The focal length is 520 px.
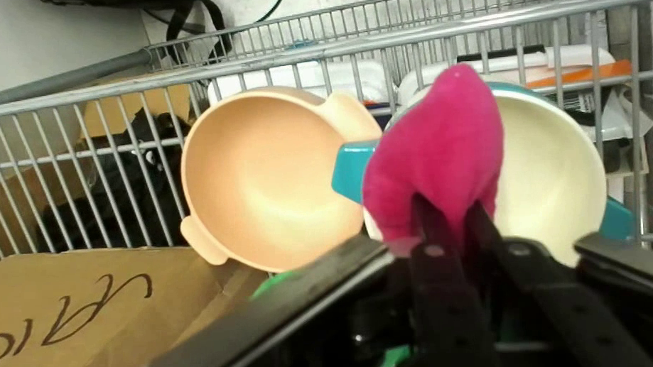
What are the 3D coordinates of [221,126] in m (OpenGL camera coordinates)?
(-0.065, 0.036, -0.330)

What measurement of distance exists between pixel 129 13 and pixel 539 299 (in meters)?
1.15

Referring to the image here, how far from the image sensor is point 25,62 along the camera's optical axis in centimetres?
85.2

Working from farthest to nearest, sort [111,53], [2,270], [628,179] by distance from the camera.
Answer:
[111,53]
[628,179]
[2,270]

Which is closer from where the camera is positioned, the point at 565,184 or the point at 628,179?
the point at 565,184

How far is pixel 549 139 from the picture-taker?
0.28 m

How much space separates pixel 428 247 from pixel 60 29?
3.174ft

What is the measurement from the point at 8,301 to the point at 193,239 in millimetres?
162

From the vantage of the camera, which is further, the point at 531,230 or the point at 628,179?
the point at 628,179

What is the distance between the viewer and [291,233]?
1.203 feet

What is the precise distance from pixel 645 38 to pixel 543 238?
0.60 meters

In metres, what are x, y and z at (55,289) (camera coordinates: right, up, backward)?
(-0.200, -0.079, -0.401)

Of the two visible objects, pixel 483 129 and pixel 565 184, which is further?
pixel 565 184

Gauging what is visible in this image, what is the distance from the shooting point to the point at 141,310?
30.9 cm

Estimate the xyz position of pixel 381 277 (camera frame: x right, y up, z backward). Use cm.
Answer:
(1.3, -2.2, -12.0)

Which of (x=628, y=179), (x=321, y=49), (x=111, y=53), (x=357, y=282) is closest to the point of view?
(x=357, y=282)

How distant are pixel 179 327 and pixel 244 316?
0.786ft

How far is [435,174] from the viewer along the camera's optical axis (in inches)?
6.19

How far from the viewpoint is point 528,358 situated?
3.56 inches

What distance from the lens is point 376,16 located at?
966mm

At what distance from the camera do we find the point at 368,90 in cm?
75.8

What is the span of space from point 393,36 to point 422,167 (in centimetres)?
18.8

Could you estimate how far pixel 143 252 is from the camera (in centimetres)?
42.6
